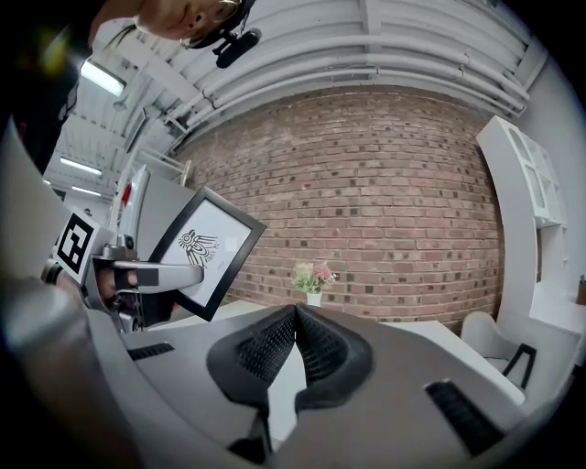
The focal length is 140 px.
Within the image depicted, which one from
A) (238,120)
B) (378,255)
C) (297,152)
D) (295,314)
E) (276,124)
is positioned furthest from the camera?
(238,120)

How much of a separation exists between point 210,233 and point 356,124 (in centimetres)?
111.7

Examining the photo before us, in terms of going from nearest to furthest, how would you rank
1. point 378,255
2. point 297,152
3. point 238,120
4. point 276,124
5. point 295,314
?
point 295,314 < point 378,255 < point 297,152 < point 276,124 < point 238,120

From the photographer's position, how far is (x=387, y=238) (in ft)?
2.207

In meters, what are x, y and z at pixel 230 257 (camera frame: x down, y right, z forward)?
(0.032, -0.090, 0.185)

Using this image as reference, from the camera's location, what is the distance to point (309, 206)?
0.824 m

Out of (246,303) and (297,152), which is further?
(297,152)

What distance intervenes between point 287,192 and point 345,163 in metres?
0.409

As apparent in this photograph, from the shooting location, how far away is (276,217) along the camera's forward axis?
886 millimetres

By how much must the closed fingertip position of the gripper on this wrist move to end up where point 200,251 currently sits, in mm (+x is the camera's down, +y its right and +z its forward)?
(-31, -122, 63)

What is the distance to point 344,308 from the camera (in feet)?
2.336

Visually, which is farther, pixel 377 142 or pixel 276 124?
pixel 276 124

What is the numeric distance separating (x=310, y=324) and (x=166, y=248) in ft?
0.673

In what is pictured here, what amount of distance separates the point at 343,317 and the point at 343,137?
1.042 meters

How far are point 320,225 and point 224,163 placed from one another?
1035mm

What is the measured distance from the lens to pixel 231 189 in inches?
40.94

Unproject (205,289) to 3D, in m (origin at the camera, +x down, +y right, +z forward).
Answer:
(0.076, -0.123, 0.167)

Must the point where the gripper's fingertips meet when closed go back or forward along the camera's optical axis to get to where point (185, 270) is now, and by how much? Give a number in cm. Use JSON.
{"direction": "forward", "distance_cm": 3.7}

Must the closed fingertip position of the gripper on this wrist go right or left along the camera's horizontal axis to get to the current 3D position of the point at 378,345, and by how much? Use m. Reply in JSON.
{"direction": "right", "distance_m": 0.044}

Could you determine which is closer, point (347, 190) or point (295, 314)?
point (295, 314)

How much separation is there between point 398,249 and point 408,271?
0.453 feet

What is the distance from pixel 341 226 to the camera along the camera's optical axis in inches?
29.78

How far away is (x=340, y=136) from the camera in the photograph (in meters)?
0.796

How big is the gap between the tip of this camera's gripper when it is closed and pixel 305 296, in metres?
0.754

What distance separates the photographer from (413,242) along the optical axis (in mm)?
625

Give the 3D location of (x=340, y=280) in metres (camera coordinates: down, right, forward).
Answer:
(0.255, 0.258, 0.735)

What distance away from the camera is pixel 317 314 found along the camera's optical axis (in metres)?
0.089
